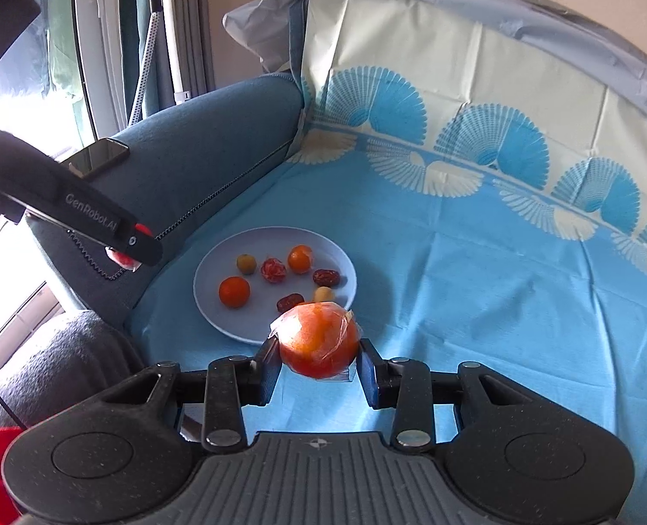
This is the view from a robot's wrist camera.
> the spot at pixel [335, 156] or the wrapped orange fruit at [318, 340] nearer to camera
the wrapped orange fruit at [318, 340]
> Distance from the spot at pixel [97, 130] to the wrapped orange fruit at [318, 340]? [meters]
about 1.249 m
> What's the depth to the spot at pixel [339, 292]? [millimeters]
about 391 mm
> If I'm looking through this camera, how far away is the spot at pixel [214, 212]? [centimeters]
about 51.6 cm
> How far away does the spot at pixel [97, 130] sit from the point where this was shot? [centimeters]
about 89.8 cm
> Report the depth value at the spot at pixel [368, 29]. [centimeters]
about 58.3 cm
